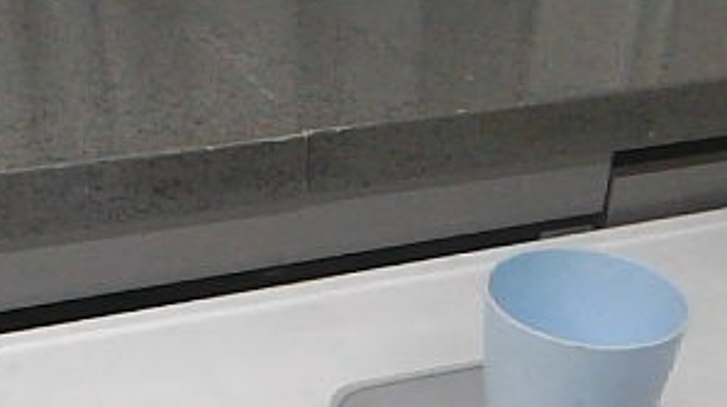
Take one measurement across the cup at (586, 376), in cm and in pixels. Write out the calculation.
True span: about 6.7 cm
Opposite edges: (484, 376), (667, 376)
Span in the image = 667 - 484 = 183 px
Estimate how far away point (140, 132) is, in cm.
65.6
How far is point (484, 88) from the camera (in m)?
0.72
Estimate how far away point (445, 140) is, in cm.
69.1
